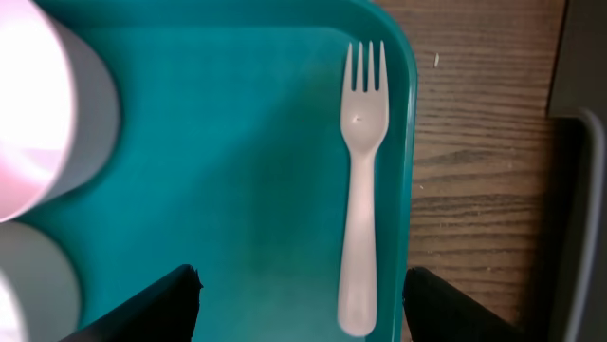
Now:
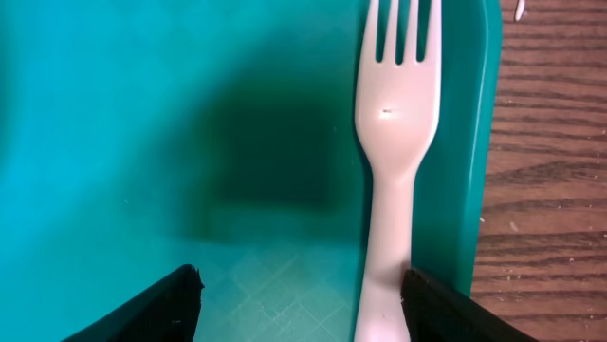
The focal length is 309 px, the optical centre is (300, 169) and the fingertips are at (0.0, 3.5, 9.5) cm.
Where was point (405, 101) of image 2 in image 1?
[368, 112]
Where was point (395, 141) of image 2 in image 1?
[363, 134]
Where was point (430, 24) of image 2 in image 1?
[380, 68]
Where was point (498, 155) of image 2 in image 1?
[429, 146]
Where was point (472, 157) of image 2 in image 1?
[405, 145]
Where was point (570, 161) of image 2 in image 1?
[473, 150]
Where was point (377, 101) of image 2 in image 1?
[353, 113]
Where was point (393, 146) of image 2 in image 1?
[362, 137]
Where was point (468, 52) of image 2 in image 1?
[401, 86]
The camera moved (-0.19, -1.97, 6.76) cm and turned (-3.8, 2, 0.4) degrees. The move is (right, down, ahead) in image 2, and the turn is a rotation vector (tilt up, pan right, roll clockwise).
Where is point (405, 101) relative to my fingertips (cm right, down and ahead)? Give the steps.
In image 1: (368, 112)
Lens distortion: small
Without the rotation = (368, 112) rotated by (3.8, -2, -0.4) degrees = (357, 91)
Disparity in x = 357 − 405 = -48 px
Pixels from centre = 357 − 300 = 57 px
Depth = (focal length × move right − pixels from centre × move ahead) / disparity = (309 × (-0.19) − 57 × 6.76) / (-48) = (-58.71 − 385.32) / (-48) = -444.03 / (-48) = 9.3 cm
Right of the camera = (x − centre x) × depth / focal length = (405 − 300) × 9.3 / 309 = 3.2 cm
Down from the camera = (y − centre y) × depth / focal length = (101 − 169) × 9.3 / 309 = -2.0 cm
From the fingertips = (right, down, depth) − fingertips = (3.2, -2.0, 9.3) − (0.0, 3.5, 9.5) = (3.2, -5.5, -0.2) cm
Between the fingers? no
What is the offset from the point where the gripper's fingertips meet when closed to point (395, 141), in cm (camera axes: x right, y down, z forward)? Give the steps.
In image 1: (363, 134)
Lens distortion: small
Without the rotation = (363, 134) rotated by (3.8, -2, -0.4) degrees = (352, 113)
Disparity in x = 352 − 395 = -43 px
Pixels from centre = 352 − 300 = 52 px
Depth = (focal length × move right − pixels from centre × move ahead) / disparity = (309 × (-0.19) − 52 × 6.76) / (-43) = (-58.71 − 351.52) / (-43) = -410.23 / (-43) = 9.5 cm
Right of the camera = (x − centre x) × depth / focal length = (395 − 300) × 9.5 / 309 = 2.9 cm
Down from the camera = (y − centre y) × depth / focal length = (141 − 169) × 9.5 / 309 = -0.9 cm
From the fingertips = (right, down, depth) − fingertips = (2.9, -0.9, 9.5) − (0.0, 3.5, 9.5) = (2.9, -4.4, 0.0) cm
Between the fingers? no
